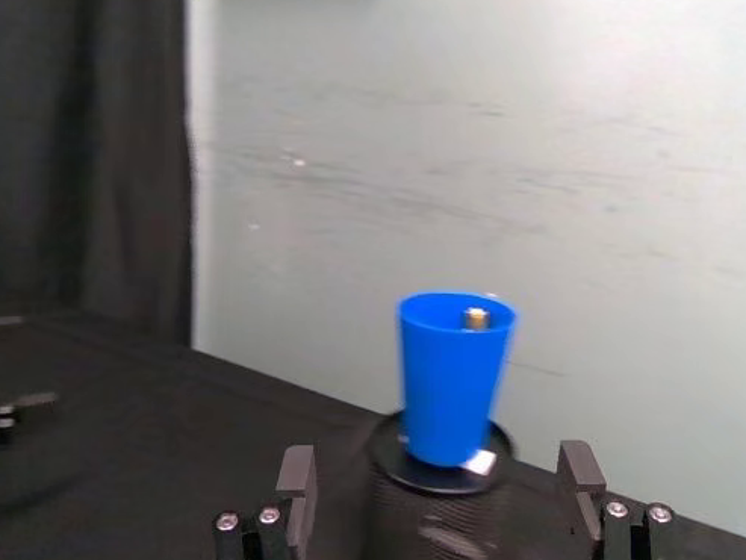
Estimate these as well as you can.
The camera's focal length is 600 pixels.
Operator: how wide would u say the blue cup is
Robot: 49 mm
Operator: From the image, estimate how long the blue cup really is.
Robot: 95 mm
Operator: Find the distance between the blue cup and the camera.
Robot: 291 mm
